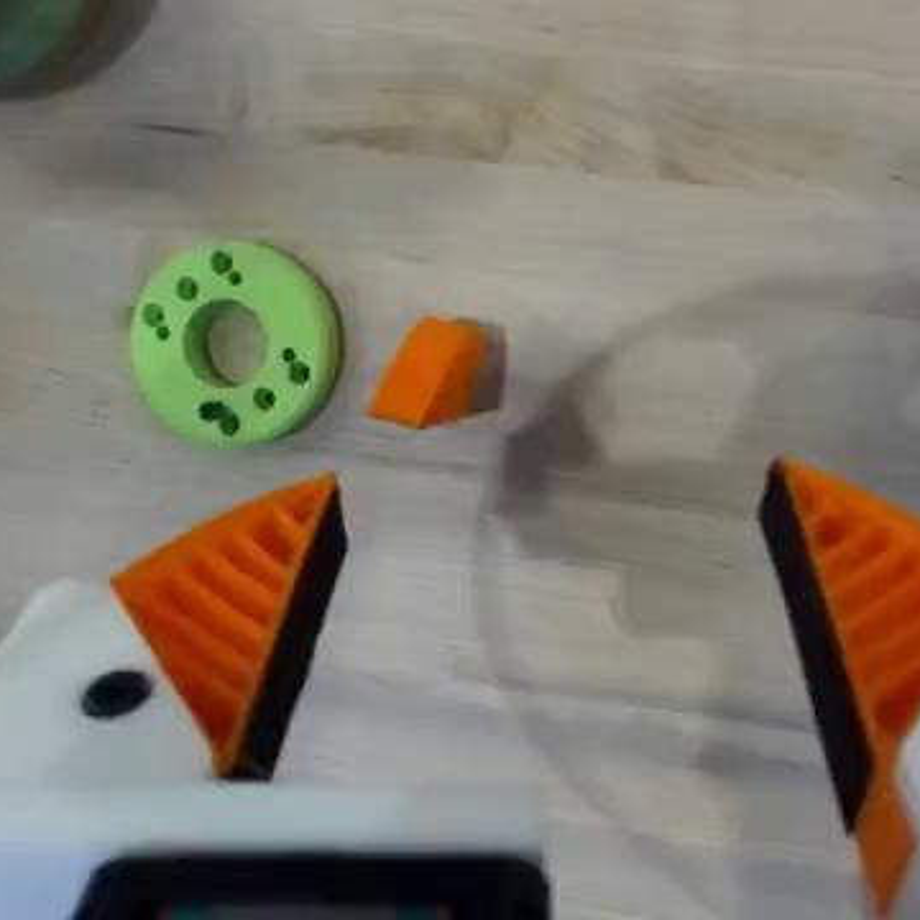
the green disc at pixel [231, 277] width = 9 cm.
